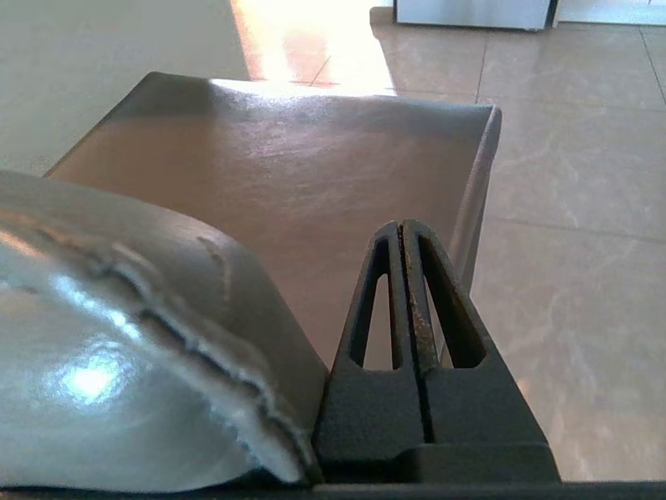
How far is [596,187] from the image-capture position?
1.157m

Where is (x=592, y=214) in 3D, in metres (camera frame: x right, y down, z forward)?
(0.669, -0.092, 1.099)

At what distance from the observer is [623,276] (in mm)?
964

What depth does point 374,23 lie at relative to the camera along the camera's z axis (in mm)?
1924

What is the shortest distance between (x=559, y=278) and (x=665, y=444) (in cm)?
37.8

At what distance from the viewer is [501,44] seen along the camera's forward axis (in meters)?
1.743

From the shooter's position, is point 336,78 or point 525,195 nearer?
point 525,195

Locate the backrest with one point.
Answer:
(58, 312)

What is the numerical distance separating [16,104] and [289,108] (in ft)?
1.053

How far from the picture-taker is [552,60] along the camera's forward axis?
5.298 ft

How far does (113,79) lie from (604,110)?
142.1 centimetres

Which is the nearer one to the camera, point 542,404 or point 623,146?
point 542,404

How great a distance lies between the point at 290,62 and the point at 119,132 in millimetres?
1498

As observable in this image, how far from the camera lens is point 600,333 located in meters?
0.882

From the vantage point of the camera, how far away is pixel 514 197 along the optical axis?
1.172 metres

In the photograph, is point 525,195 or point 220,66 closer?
point 220,66

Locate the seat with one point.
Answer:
[280, 173]

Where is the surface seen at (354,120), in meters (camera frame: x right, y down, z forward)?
(0.021, -0.117, 0.405)

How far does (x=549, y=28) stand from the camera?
5.891 ft
